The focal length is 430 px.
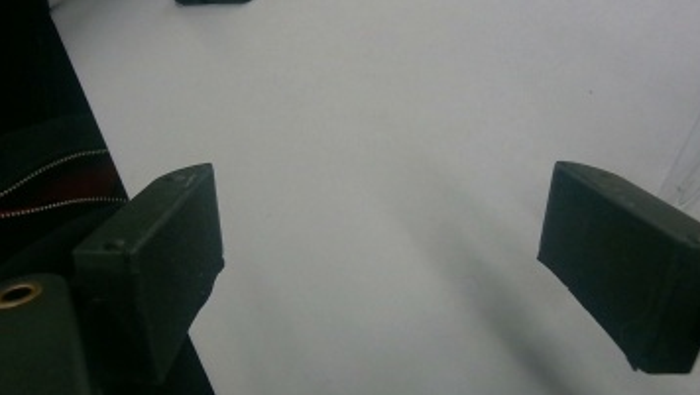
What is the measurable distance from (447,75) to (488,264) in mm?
89

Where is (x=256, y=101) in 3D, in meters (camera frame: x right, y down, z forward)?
(-0.050, -0.052, 0.230)

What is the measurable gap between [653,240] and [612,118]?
0.103m

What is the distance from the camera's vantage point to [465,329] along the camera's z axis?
14.2cm

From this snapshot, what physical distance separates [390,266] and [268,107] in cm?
11.3

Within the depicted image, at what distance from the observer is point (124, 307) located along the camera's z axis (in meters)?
0.067

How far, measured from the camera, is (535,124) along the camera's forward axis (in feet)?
0.542

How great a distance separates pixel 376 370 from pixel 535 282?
6.1 centimetres

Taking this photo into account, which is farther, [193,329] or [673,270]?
[193,329]

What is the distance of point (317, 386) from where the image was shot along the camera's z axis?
0.151 metres

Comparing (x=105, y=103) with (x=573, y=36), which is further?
(x=105, y=103)

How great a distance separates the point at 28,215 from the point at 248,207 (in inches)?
5.21

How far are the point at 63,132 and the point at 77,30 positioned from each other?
0.116 m

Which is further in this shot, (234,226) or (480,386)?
(234,226)

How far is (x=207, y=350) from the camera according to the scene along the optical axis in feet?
0.568

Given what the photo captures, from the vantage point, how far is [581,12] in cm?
18.1

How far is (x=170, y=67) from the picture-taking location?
0.275 m

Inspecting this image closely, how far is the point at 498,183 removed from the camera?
0.160 m

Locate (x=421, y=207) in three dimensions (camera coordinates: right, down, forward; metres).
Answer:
(0.028, 0.004, 0.167)

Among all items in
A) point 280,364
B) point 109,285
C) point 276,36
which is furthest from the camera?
point 276,36

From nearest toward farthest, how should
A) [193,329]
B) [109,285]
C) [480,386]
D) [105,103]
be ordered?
[109,285] → [480,386] → [193,329] → [105,103]

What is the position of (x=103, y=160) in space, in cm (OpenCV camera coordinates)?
(-15.2, -2.3, 26.3)

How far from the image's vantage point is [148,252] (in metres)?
0.070
